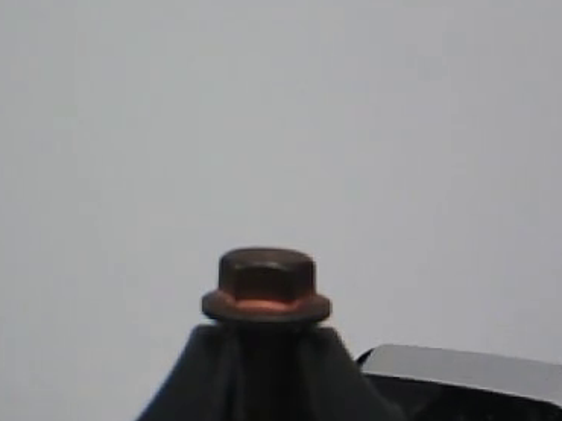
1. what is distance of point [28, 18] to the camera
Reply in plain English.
Point [28, 18] has a depth from the camera of 0.753 meters.
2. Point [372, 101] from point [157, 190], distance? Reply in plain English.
The distance from point [372, 101] to point [157, 190] is 0.236 meters.
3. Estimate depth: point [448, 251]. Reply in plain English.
From the lens, point [448, 251] is about 0.691 meters away.
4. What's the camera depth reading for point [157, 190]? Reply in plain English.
Point [157, 190] has a depth from the camera of 0.753 meters.
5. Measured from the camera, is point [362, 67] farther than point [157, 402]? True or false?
True.
